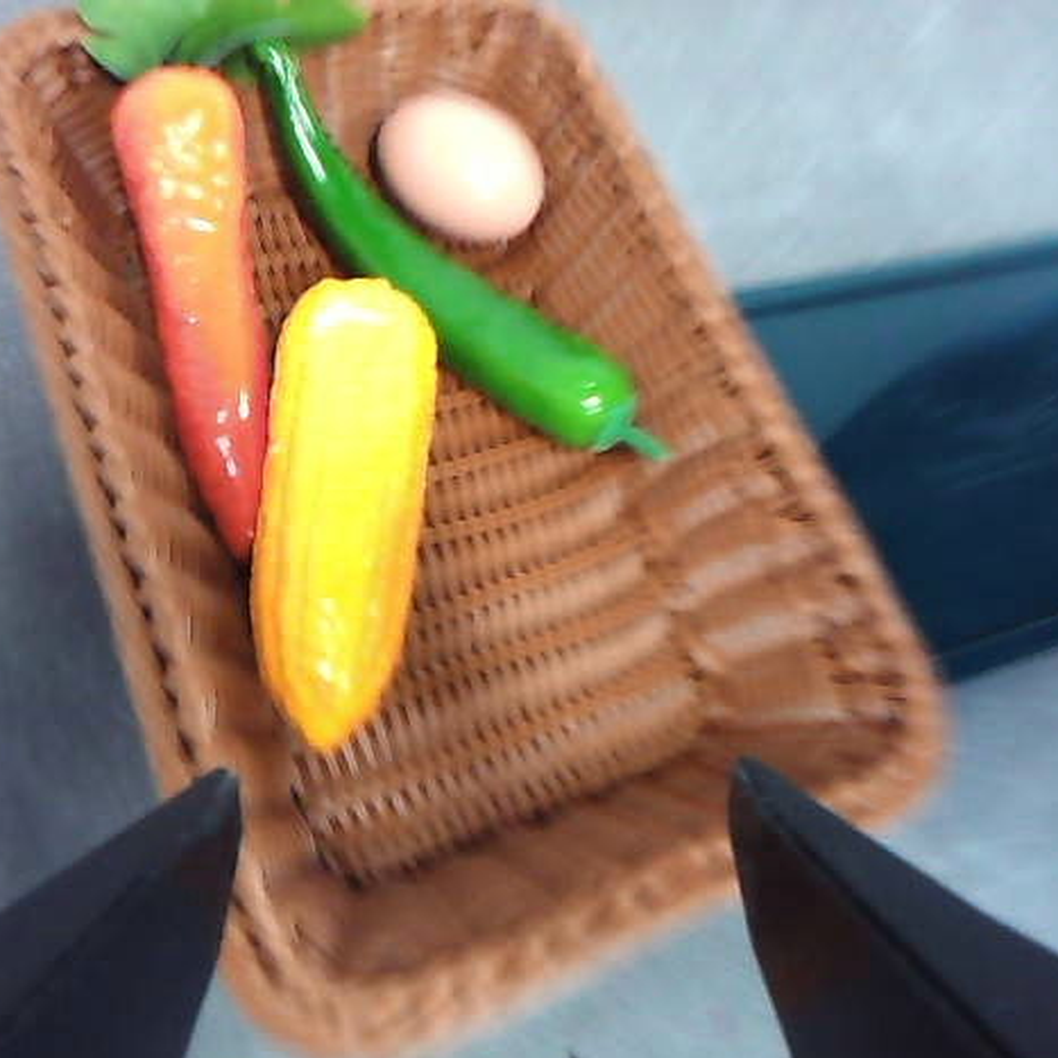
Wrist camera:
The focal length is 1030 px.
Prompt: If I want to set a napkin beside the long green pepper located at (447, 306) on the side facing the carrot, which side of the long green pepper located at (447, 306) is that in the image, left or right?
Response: Left

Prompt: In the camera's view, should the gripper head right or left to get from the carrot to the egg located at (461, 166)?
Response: Right

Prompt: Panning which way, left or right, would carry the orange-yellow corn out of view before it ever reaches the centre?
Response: Right

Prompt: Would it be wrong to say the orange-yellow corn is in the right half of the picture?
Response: Yes

